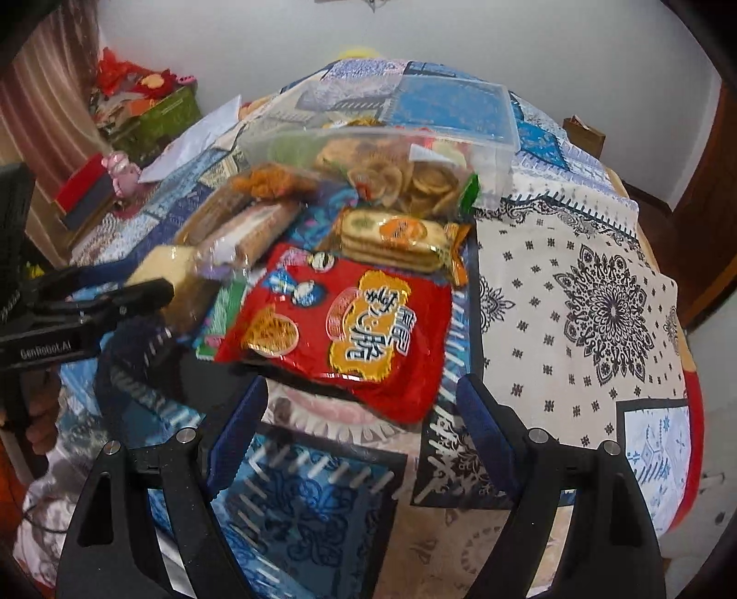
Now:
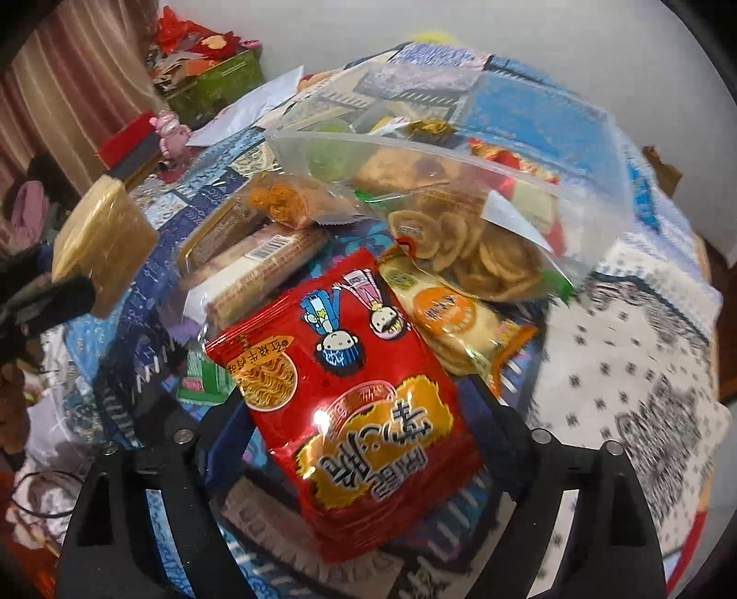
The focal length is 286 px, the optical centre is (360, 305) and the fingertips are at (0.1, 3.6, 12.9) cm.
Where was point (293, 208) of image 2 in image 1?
[274, 181]
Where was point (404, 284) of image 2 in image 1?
[366, 225]
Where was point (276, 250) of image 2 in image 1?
[271, 213]
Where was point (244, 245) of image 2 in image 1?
[240, 217]
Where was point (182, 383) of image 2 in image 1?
[204, 341]
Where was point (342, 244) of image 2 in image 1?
[311, 212]
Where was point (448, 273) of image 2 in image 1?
[396, 207]
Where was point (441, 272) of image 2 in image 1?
[390, 207]
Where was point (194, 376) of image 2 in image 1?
[217, 333]
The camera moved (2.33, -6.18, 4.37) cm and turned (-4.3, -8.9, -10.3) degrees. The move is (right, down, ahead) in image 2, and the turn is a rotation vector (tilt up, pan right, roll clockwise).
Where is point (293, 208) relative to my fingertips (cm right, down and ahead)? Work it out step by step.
In image 1: (274, 181)
Lens distortion: too large to triangulate
Estimated depth ≈ 16.6 cm
Right of the camera ≈ -4.1 cm
Down from the camera ≈ -6.0 cm
From the fingertips = (right, down, depth) - fingertips = (-4.1, -6.0, 16.6) - (0.1, 3.6, 12.9) = (-4.2, -9.6, 3.7) cm
Between the fingers? no
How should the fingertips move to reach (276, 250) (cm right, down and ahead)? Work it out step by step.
In image 1: (271, 213)
Lens distortion: too large to triangulate
Estimated depth ≈ 16.1 cm
Right of the camera ≈ -4.9 cm
Down from the camera ≈ -3.2 cm
From the fingertips = (right, down, depth) - fingertips = (-4.9, -3.2, 16.1) - (0.1, 3.6, 12.9) = (-5.0, -6.8, 3.2) cm
Between the fingers? no
